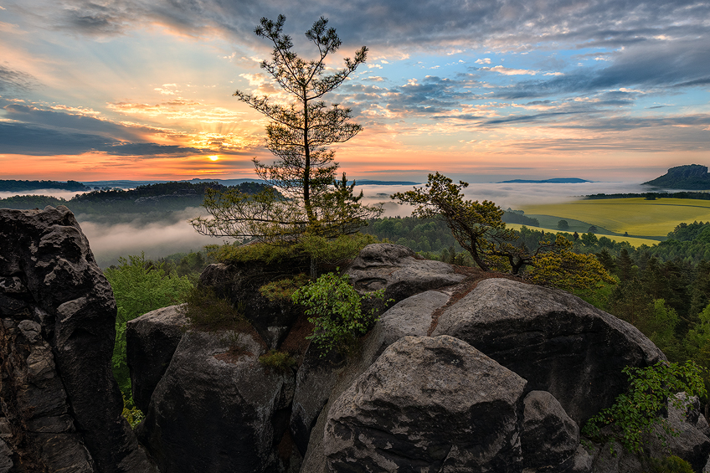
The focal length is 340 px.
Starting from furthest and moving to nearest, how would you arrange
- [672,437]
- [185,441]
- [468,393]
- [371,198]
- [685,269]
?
[685,269]
[371,198]
[185,441]
[672,437]
[468,393]

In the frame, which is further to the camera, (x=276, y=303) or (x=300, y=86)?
(x=300, y=86)

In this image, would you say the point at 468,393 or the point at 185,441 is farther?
the point at 185,441

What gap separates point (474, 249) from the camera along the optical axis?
1810cm

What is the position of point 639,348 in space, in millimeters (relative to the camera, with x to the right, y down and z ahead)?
(10084, 3945, 12274)

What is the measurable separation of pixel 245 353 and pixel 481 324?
10.6 metres

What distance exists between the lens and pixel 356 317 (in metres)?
13.4

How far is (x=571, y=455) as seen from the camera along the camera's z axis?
421 inches

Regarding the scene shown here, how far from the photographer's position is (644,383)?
11.9 m

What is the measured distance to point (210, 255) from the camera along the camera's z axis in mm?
19735

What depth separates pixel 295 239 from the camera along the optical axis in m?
18.2

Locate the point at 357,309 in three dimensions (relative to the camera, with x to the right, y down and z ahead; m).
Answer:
(0.07, 2.78, 13.33)

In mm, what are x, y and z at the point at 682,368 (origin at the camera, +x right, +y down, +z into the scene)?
(10847, 4345, 11480)

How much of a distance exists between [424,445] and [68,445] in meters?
15.4

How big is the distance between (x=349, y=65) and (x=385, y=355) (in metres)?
16.9

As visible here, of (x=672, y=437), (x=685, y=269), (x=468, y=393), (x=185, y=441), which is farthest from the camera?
(x=685, y=269)

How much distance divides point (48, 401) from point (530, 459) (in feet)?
59.4

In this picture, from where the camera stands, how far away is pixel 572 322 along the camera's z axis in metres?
11.8

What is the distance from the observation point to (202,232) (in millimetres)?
17446

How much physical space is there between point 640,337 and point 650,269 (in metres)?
51.7

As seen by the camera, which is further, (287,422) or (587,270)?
(287,422)

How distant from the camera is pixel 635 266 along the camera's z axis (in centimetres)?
6552

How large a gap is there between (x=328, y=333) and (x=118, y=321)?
82.4 feet
